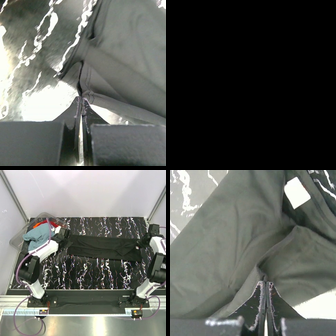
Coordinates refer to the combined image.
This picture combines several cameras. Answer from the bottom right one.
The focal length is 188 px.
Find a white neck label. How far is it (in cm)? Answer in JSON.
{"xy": [297, 193], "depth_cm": 23.9}
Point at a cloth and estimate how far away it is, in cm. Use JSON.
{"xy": [237, 236], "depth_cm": 29.6}
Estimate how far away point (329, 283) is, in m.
0.260
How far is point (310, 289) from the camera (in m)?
0.273
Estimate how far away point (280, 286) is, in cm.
28.7
